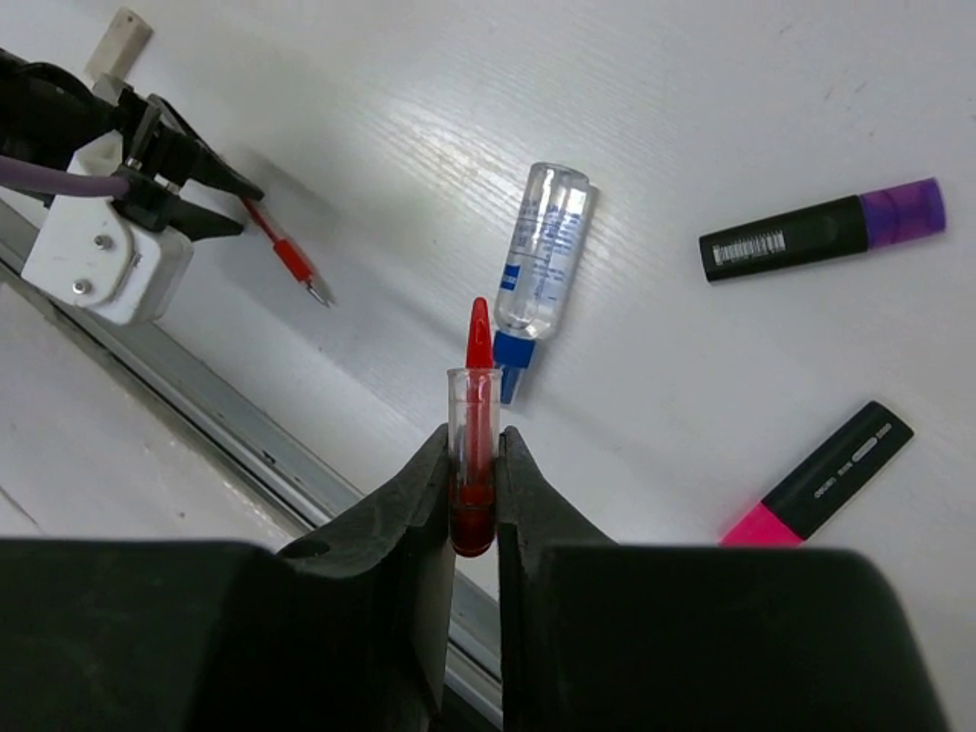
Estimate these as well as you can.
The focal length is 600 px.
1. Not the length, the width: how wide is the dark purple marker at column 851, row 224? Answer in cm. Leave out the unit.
2.5
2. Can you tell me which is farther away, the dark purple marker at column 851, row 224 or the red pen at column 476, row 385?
dark purple marker
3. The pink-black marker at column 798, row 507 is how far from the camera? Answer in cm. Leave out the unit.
28.8
